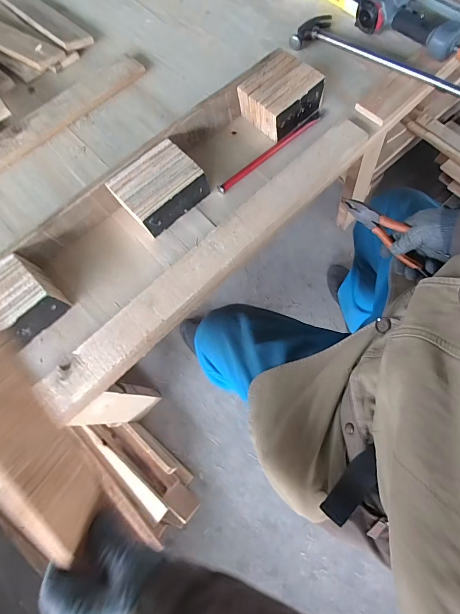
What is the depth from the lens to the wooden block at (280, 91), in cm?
58.1
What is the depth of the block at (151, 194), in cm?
52.5
